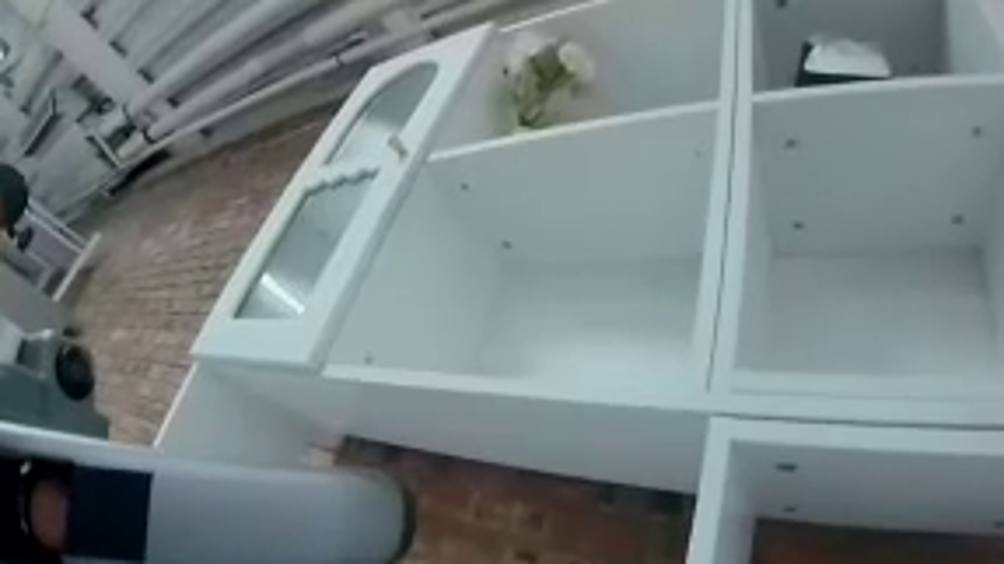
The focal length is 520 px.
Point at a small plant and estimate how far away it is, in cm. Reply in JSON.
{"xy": [547, 75], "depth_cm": 80.1}
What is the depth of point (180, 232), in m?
2.139
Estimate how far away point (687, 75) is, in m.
0.823
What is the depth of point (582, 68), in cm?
79.2
